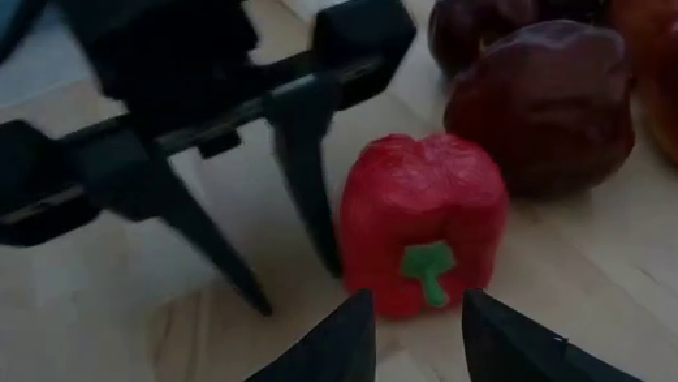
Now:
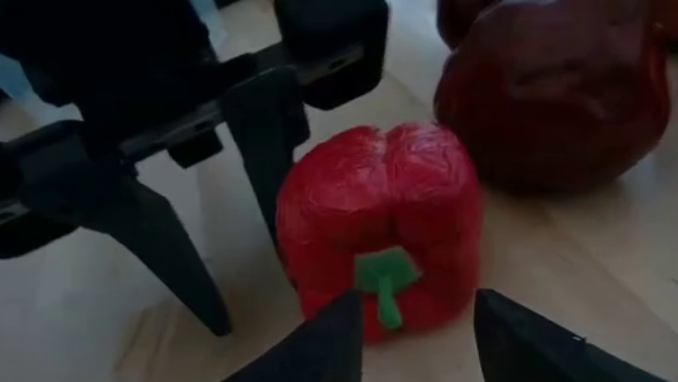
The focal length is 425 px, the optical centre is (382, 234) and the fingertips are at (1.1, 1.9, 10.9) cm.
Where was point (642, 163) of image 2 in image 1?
[612, 176]
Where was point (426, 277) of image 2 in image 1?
[458, 266]
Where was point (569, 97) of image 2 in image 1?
[576, 125]
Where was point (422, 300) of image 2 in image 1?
[453, 285]
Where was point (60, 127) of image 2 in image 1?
[115, 122]
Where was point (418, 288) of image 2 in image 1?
[451, 275]
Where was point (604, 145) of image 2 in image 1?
[594, 162]
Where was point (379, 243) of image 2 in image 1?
[428, 237]
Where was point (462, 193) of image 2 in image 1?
[502, 196]
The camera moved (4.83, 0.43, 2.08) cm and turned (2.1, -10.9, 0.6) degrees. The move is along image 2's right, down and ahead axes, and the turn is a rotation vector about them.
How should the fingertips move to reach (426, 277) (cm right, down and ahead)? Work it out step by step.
Same point in image 1: (458, 266)
Lens distortion: small
With the camera's turn undone = (458, 266) rotated by (-2.1, 10.9, -0.6) degrees = (546, 283)
Parallax in x = 546 - 426 = 120 px
Pixels from centre = 546 - 382 = 164 px
Depth = (focal length * move right - pixels from centre * move ahead) / parallax = (425 * 4.83 - 164 * 2.08) / 120 = (2052.75 - 341.12) / 120 = 1711.63 / 120 = 14.3 cm
Right of the camera = (x - centre x) * depth / focal length = (426 - 382) * 14.3 / 425 = 1.5 cm
Down from the camera = (y - centre y) * depth / focal length = (277 - 234) * 14.3 / 425 = 1.4 cm
From the fingertips = (right, down, depth) - fingertips = (1.5, 1.4, 14.3) - (1.1, 1.9, 10.9) = (0.4, -0.5, 3.4) cm
Would closing now pinch that exact spot? no
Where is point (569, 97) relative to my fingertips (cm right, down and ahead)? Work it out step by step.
Same point in image 1: (576, 125)
Lens distortion: small
With the camera's turn undone = (576, 125) rotated by (-2.1, 10.9, -0.6) degrees = (681, 127)
Parallax in x = 681 - 569 = 112 px
Pixels from centre = 681 - 382 = 299 px
Depth = (focal length * move right - pixels from centre * move ahead) / parallax = (425 * 4.83 - 299 * 2.08) / 112 = (2052.75 - 621.92) / 112 = 1430.83 / 112 = 12.8 cm
Right of the camera = (x - centre x) * depth / focal length = (569 - 382) * 12.8 / 425 = 5.6 cm
Down from the camera = (y - centre y) * depth / focal length = (97 - 234) * 12.8 / 425 = -4.1 cm
From the fingertips = (right, down, depth) - fingertips = (5.6, -4.1, 12.8) - (1.1, 1.9, 10.9) = (4.5, -6.0, 1.9) cm
Would closing now pinch that exact spot? no
